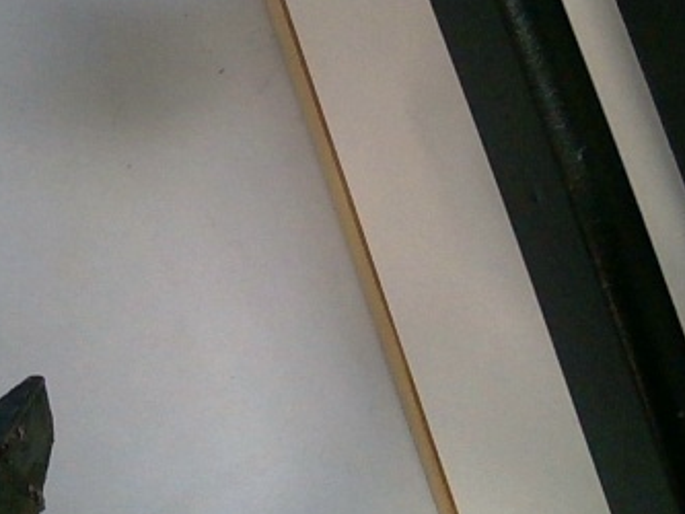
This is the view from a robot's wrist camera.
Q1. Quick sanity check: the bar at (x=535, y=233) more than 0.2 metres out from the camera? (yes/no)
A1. No

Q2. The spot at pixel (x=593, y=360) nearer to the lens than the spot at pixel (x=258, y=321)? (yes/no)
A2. Yes

